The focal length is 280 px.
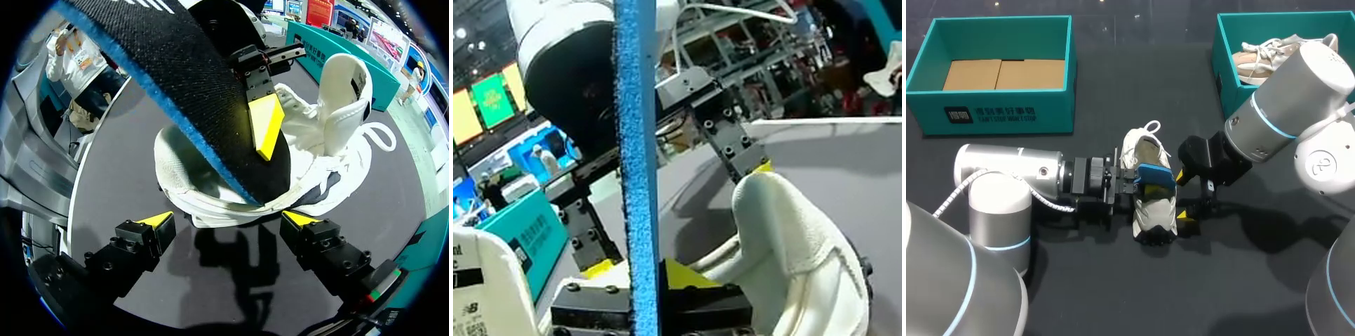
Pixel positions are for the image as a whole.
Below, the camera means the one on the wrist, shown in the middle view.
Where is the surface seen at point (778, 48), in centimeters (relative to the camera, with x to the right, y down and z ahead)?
(96.9, -112.1, 239.5)

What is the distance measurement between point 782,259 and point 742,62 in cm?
245.1

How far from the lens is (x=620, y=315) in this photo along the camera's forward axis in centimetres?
7.1

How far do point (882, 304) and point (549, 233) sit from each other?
22.62 inches

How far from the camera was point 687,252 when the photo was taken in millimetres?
330

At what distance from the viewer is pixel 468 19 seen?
3.941 m

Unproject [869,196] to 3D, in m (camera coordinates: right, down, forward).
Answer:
(0.193, 0.031, 0.237)

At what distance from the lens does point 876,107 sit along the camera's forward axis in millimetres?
2071

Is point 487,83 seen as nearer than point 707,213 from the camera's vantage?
No

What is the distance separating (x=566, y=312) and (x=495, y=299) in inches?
2.32

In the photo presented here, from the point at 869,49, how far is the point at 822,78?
0.765m

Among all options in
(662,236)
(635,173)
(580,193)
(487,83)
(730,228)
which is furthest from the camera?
(487,83)

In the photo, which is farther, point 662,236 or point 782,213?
point 662,236

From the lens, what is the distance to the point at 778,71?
246.4cm

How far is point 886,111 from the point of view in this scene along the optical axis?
1.866 meters

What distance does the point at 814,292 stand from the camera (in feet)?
0.302

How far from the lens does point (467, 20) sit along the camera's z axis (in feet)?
12.919
